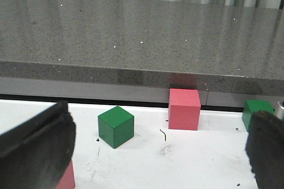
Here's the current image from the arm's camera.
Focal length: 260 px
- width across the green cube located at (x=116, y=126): 8 cm
